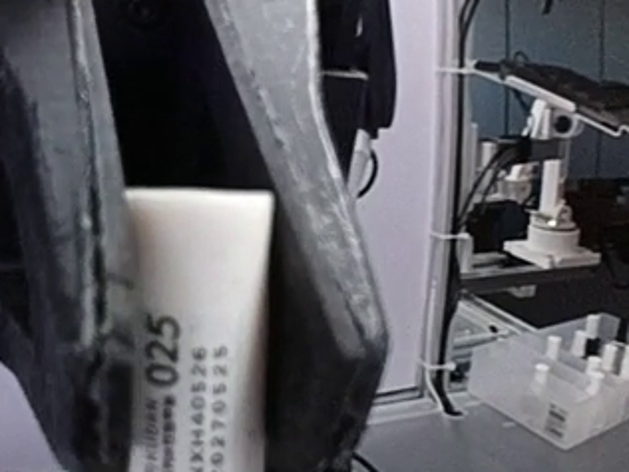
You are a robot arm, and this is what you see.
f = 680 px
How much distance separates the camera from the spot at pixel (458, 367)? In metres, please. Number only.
0.834
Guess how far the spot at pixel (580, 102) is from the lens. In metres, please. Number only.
0.658
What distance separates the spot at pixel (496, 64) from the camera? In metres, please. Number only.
0.698
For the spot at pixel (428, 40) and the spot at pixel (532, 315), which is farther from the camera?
spot at pixel (532, 315)
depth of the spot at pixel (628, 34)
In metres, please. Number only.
4.153
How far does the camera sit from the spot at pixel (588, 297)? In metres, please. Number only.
1.337
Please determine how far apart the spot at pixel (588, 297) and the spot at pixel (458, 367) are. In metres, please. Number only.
0.636
